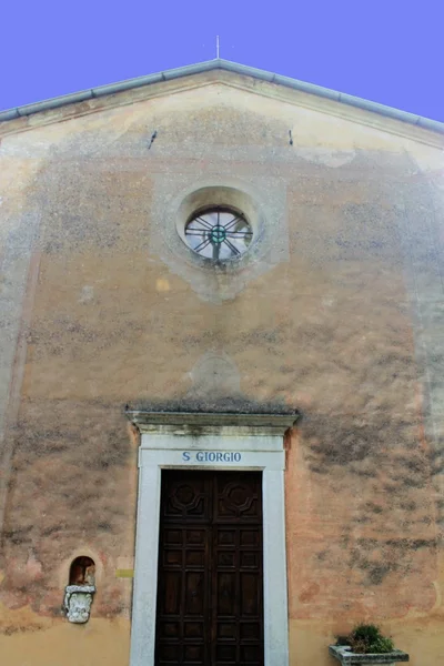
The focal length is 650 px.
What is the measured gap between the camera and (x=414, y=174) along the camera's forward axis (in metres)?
9.11

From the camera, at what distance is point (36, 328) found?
792 centimetres

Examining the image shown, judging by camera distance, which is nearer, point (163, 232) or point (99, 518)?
point (99, 518)

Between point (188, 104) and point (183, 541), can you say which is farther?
point (188, 104)

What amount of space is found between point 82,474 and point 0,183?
4.11 meters

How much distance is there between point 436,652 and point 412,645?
0.86ft

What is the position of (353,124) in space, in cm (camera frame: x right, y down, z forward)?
(189, -300, 941)

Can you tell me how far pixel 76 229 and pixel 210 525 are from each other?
4.08m

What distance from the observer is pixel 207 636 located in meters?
6.95

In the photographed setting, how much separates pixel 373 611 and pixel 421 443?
1.93 metres

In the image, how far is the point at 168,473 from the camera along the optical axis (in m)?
7.49

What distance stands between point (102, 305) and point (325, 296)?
2788 mm

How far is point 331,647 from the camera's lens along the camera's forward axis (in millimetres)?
6719

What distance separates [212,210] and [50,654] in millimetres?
5728

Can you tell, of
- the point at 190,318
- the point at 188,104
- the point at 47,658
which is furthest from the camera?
the point at 188,104

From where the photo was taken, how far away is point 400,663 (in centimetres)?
680

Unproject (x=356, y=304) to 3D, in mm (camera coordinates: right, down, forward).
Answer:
(1701, -357, 8242)

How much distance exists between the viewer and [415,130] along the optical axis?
935 cm

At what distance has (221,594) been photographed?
7.11m

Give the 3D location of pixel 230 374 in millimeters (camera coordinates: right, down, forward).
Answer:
(99, 495, 7766)

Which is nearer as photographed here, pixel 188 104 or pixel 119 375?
pixel 119 375

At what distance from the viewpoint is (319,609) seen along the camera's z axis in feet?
22.7

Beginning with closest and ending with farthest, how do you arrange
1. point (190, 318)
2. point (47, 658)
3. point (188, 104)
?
point (47, 658) < point (190, 318) < point (188, 104)
